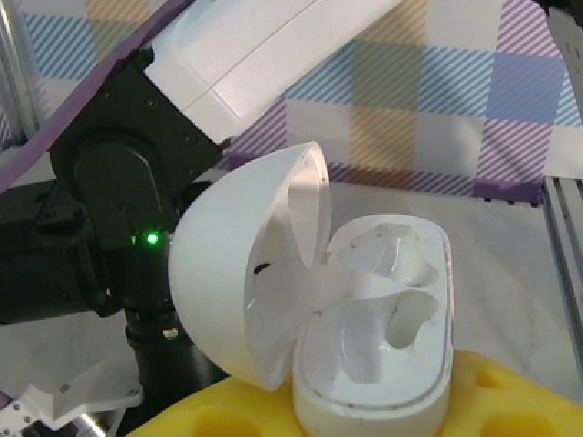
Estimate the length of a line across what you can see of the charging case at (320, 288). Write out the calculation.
Physical size ~ 4.3 cm
Edge pixels: (225, 176), (439, 428)
Size in the image = sqrt((439 - 225)**2 + (428 - 176)**2) = 331 px
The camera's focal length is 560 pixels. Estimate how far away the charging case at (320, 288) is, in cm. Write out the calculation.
Depth = focal length * physical size / size in the image = 560 * 4.3 / 331 = 7.3 cm
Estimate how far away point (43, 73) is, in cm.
77.9
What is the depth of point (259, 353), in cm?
6.7
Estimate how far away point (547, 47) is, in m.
0.674
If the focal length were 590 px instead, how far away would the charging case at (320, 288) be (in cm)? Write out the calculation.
Depth = focal length * physical size / size in the image = 590 * 4.3 / 331 = 7.7 cm
